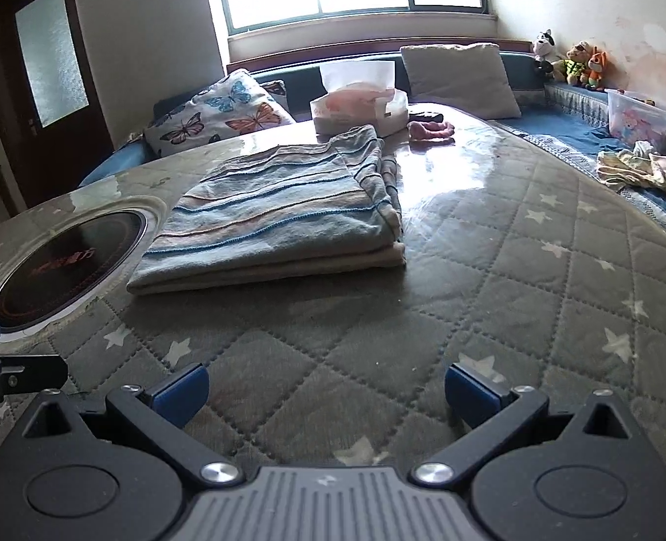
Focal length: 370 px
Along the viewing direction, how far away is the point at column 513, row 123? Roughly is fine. 162 centimeters
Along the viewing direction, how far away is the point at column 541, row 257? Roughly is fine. 23 centimeters
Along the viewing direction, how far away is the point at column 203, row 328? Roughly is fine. 22 centimeters
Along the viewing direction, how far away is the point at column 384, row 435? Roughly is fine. 15 centimeters
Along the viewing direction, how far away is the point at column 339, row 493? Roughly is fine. 5 centimeters
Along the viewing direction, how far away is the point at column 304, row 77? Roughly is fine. 176 centimeters
